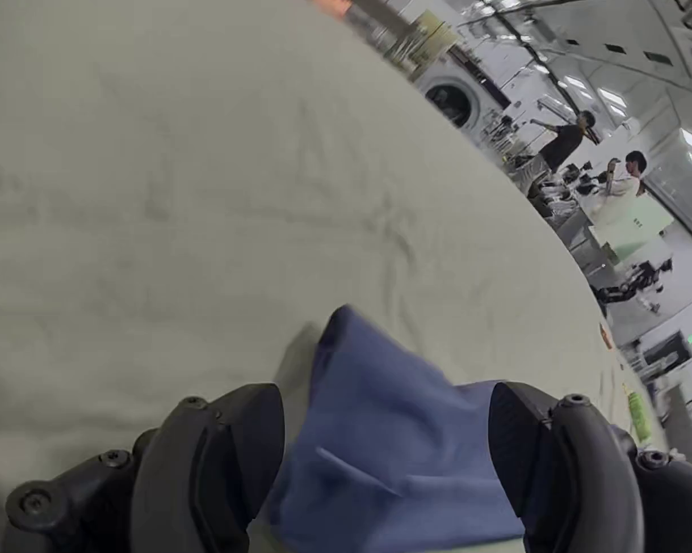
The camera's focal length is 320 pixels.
How much distance separates the camera from point column 261, row 357 in inches? Just the number. Answer: 6.2
Point column 333, row 98 — depth in inches? Just the number. Answer: 15.6
Point column 376, row 255: more than 20in from the lens or not? (Y/N) Answer: N
Range to point column 588, row 268 in inches? Just the number. Answer: 190.7
Is point column 634, row 267 farther from the camera than point column 121, row 357, or is it the other way around? Answer: point column 634, row 267
